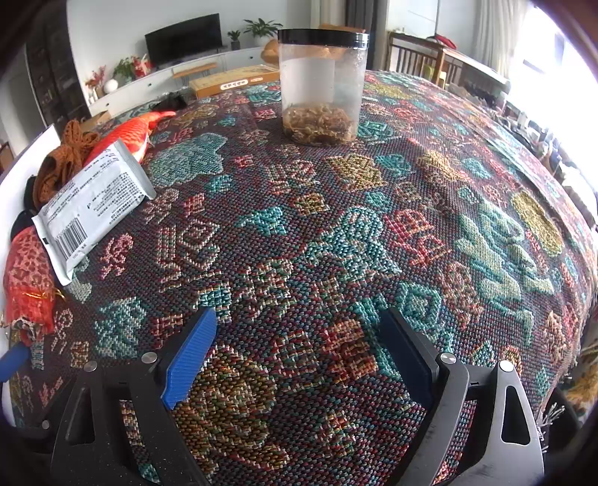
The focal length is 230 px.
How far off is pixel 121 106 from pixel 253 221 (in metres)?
3.052

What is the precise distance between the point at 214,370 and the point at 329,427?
6.3cm

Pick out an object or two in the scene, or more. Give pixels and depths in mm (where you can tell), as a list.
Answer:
- pouch (26, 277)
- black lid (323, 39)
- woven patterned tablecloth (336, 232): 150 mm
- red-orange fish plush (127, 131): 189 mm

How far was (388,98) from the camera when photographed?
0.327m

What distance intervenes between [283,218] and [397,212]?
0.280ft

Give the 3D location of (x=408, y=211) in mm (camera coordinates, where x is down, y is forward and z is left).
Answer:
(-28, 163, -87)

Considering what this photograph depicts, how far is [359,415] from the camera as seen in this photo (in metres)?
0.087

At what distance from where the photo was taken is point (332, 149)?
213 mm

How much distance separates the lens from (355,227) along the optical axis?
15.2cm

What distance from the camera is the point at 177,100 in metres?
0.299

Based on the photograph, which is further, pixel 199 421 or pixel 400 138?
pixel 400 138

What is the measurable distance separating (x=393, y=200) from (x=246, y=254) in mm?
119

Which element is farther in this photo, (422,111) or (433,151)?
(422,111)

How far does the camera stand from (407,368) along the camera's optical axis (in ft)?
0.246

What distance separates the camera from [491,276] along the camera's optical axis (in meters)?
0.126

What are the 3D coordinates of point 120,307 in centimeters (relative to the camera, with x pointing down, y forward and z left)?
(4.0, 11.8, 11.7)

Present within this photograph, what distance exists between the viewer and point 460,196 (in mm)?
174

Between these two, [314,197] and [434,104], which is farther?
[434,104]
